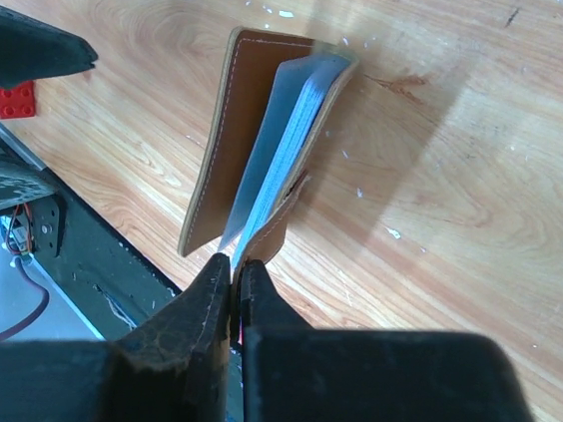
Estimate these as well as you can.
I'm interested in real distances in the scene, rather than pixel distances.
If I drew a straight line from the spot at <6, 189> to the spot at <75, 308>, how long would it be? 13.2 inches
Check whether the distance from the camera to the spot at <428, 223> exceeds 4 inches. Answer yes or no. Yes
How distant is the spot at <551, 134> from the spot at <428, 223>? 2.4 inches
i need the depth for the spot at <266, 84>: 6.8 inches
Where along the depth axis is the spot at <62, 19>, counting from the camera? 13.3 inches
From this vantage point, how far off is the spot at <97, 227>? 14.9 inches
